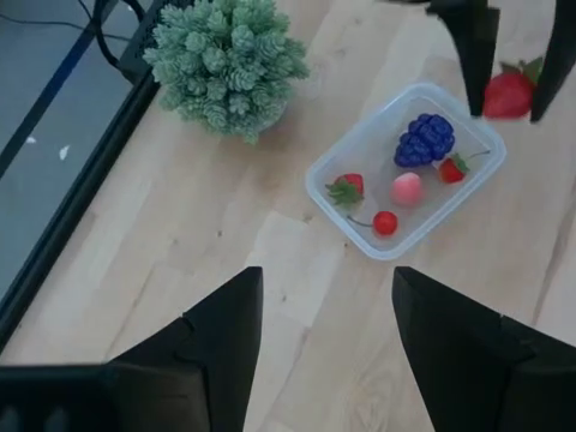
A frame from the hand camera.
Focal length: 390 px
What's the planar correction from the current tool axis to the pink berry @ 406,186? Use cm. The alignment correction needed for the pink berry @ 406,186 in the end effector's frame is 10.0cm right and 4.7cm down.
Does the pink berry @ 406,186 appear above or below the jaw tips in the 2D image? The pink berry @ 406,186 appears above the jaw tips in the 2D image.
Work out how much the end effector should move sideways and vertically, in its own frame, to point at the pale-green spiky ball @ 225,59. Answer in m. Aligning the claw with the pale-green spiky ball @ 225,59 in the gripper's frame takes 0.074m left and 0.072m up.
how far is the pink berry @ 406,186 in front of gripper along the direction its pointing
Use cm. Counting only the direction the gripper points, the pink berry @ 406,186 is ahead of the jaw tips by 28.2cm.
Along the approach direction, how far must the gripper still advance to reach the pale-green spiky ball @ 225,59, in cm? Ignoring sideways offset, the pale-green spiky ball @ 225,59 is ahead of the fingertips along the tool axis by 27.4cm.
